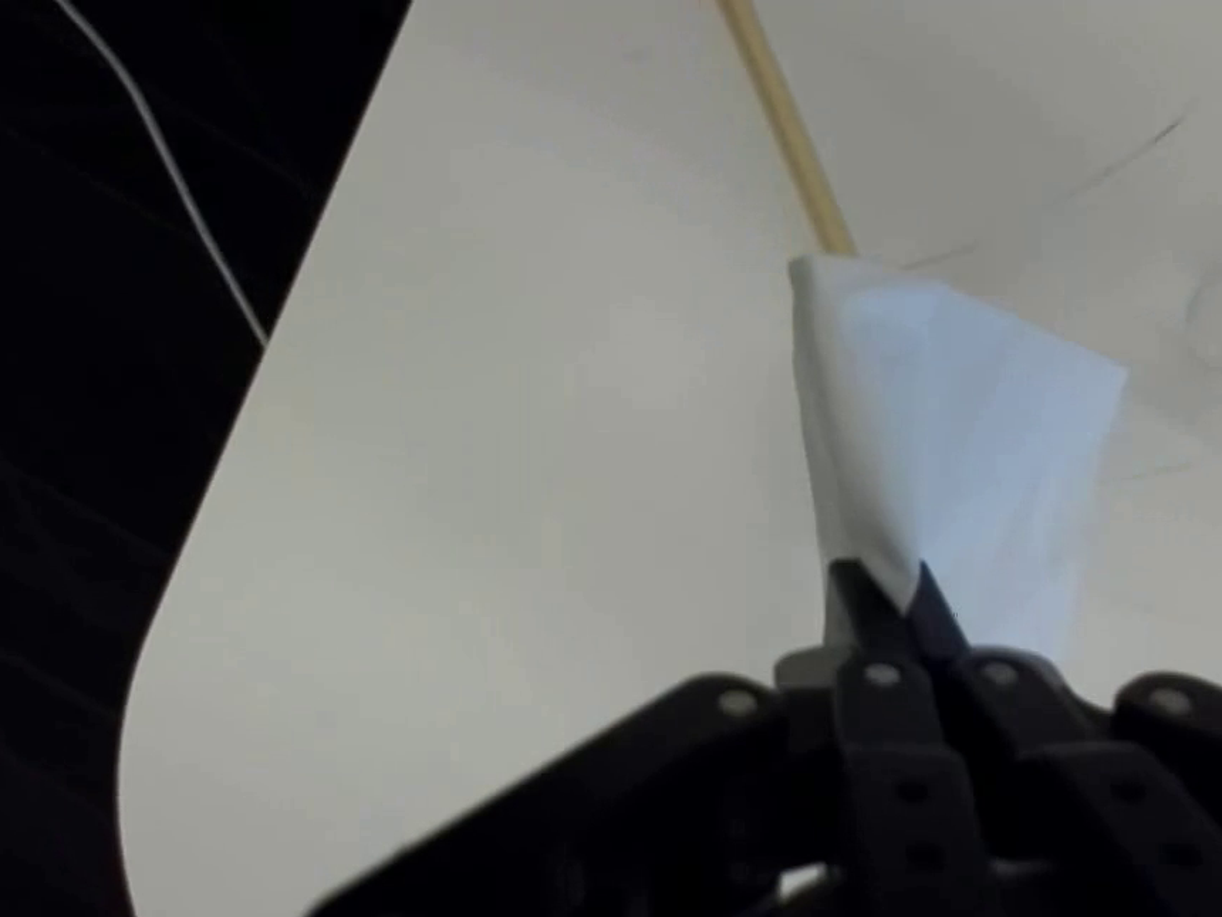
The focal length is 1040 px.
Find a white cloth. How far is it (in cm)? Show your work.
Location: (992, 442)
Edges: (802, 423), (1092, 494)
Span in pixels = sqrt((1092 - 802)^2 + (494 - 423)^2) = 299 px
Actual span ≈ 5.1 cm
Distance = focal length * actual span / span in pixels = 1040 * 5.1 / 299 = 17.7 cm
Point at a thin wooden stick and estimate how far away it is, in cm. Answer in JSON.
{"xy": [782, 120], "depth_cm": 28.8}
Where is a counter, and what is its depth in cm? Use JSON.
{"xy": [478, 496], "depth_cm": 30.8}
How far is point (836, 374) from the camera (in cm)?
16.7
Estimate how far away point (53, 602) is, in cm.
113.6
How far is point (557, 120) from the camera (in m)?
0.29
